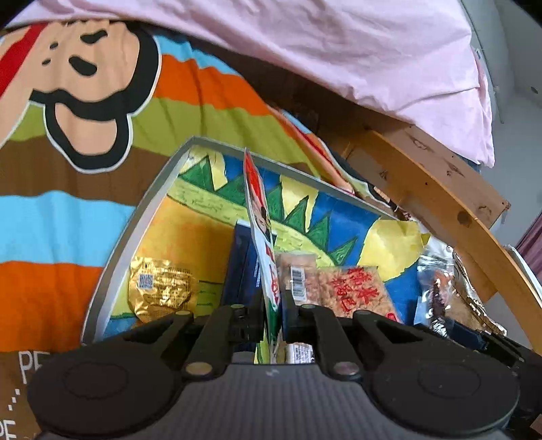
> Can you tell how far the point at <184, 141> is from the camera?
0.276 meters
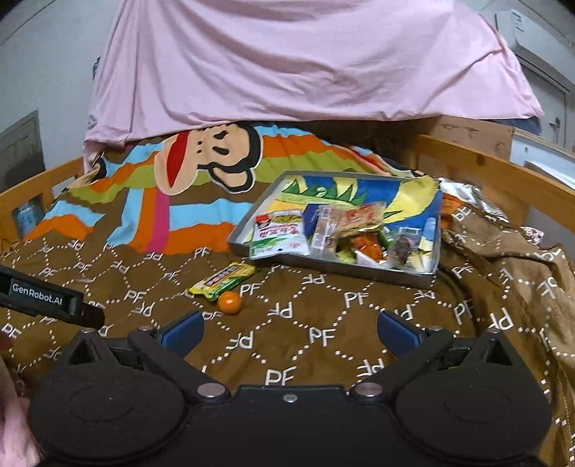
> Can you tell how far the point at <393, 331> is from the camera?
0.104 meters
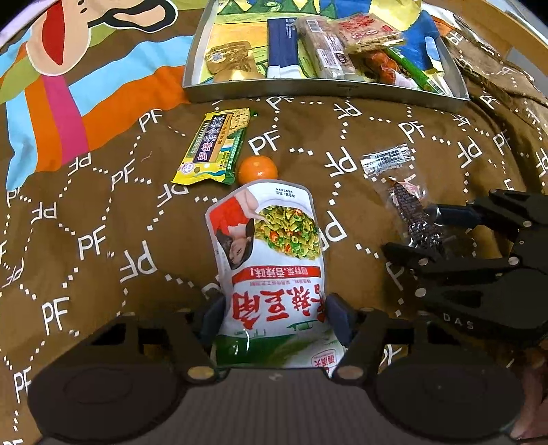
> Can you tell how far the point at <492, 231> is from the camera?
0.180 meters
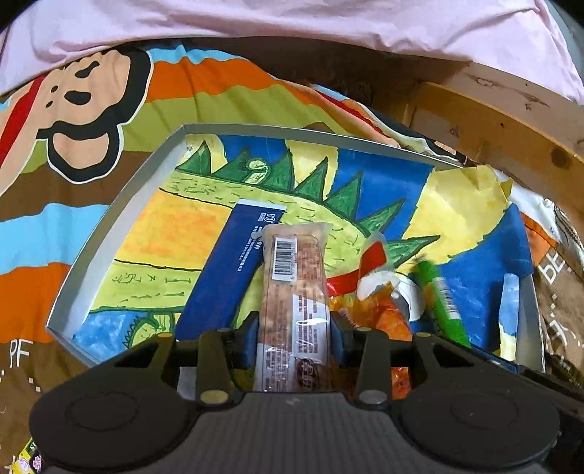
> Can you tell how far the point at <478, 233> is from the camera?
0.210 meters
